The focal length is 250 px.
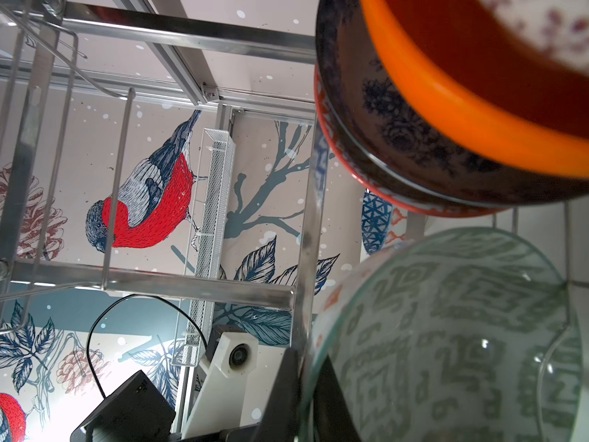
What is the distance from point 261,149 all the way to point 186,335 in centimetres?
43.9

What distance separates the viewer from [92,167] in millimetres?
625

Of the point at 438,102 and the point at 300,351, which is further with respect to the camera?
the point at 300,351

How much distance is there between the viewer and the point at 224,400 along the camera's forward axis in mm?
229

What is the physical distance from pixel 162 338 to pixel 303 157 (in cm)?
53.4

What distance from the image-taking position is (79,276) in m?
0.156

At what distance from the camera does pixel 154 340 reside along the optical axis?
2.014 feet

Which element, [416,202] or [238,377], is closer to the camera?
[416,202]

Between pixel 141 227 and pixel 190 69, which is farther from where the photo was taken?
pixel 141 227

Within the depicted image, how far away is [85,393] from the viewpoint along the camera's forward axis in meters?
0.609

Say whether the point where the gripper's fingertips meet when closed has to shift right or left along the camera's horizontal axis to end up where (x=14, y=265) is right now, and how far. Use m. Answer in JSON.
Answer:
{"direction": "left", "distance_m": 0.170}

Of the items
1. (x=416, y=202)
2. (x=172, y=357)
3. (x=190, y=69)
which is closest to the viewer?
(x=416, y=202)

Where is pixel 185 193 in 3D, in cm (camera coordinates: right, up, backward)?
(-26.6, 6.3, -62.2)

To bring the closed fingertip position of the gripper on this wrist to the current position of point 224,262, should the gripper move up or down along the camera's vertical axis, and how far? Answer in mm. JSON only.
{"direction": "down", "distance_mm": 46}

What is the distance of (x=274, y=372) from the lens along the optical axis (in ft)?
2.005

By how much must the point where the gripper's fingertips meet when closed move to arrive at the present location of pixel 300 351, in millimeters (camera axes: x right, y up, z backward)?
(1, -26, -59)

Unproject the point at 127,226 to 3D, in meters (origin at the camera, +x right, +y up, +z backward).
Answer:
(-0.403, -0.013, -0.622)

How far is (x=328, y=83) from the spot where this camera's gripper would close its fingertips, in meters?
0.100

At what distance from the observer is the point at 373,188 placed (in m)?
0.108

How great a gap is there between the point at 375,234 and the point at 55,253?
0.739 m

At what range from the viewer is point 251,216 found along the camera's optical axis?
2.039 ft

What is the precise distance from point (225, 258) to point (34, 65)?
19.27 inches

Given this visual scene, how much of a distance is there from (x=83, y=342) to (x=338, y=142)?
782 mm

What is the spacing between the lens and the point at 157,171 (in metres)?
0.624

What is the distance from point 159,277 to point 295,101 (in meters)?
0.533

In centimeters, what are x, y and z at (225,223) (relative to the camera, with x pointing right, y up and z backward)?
(-15.7, -0.6, -57.9)

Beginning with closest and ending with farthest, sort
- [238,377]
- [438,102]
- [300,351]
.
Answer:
[438,102], [300,351], [238,377]
